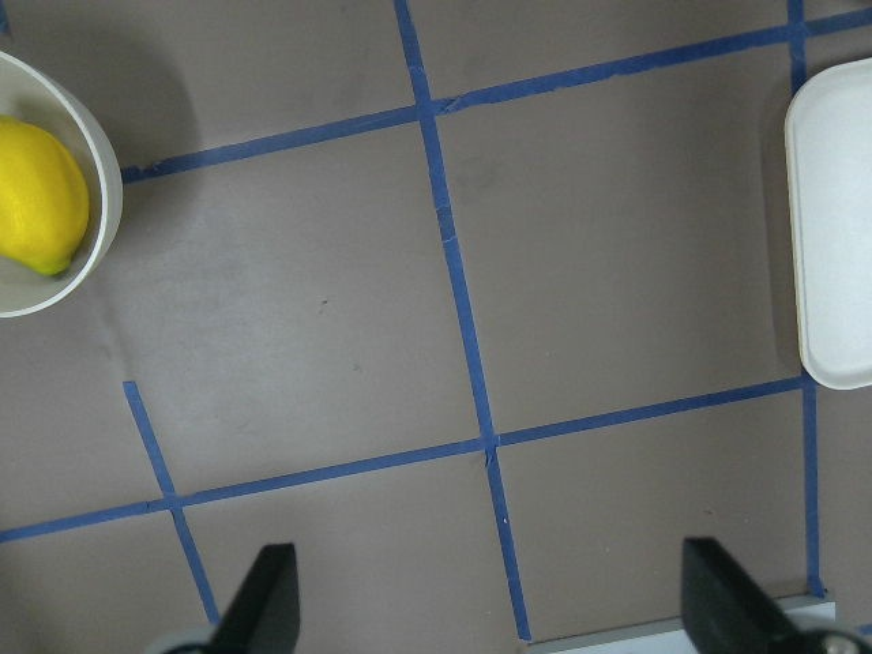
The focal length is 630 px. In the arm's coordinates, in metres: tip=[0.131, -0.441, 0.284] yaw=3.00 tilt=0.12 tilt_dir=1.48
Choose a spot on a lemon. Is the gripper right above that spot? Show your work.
Lemon: pixel (44, 191)
Where the gripper would land: (453, 315)
Offset right in the image ≈ -0.238 m
Offset up in the image ≈ 0.093 m
Image right, in the arm's axes = (cos(yaw), sin(yaw)) = (cos(3.00), sin(3.00)) = (-0.990, 0.141)
Image up, in the arm's axes = (-sin(yaw), cos(yaw)) = (-0.141, -0.990)
Move = offset right * image right + offset up * image up = -0.238 * (-0.990, 0.141) + 0.093 * (-0.141, -0.990) = (0.223, -0.126) m
Target = tip + move = (0.131, -0.441) + (0.223, -0.126) = (0.354, -0.567) m
Length of the move = sqrt(0.223^2 + (-0.126)^2) = 0.256 m
Lined up (within 0.02 m)? 0.256 >= 0.02, so no
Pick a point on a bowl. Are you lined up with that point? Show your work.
Bowl: pixel (34, 98)
Where the gripper would land: (453, 315)
Offset right in the image ≈ -0.263 m
Offset up in the image ≈ 0.151 m
Image right, in the arm's axes = (cos(yaw), sin(yaw)) = (cos(3.00), sin(3.00)) = (-0.990, 0.141)
Image up, in the arm's axes = (-sin(yaw), cos(yaw)) = (-0.141, -0.990)
Move = offset right * image right + offset up * image up = -0.263 * (-0.990, 0.141) + 0.151 * (-0.141, -0.990) = (0.239, -0.187) m
Target = tip + move = (0.131, -0.441) + (0.239, -0.187) = (0.370, -0.628) m
Length of the move = sqrt(0.239^2 + (-0.187)^2) = 0.303 m
Lined up (within 0.02 m)? 0.303 >= 0.02, so no
